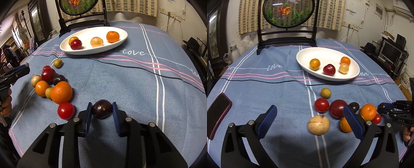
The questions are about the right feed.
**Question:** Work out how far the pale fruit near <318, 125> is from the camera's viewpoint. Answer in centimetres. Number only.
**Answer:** 12.8

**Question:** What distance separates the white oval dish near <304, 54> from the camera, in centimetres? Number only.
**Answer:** 34.1

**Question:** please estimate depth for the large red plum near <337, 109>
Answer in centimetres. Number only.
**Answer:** 15.1

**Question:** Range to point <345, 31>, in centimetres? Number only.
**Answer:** 99.9

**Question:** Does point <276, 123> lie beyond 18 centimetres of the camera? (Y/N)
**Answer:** N

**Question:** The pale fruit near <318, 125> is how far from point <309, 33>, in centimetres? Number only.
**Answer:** 116.4

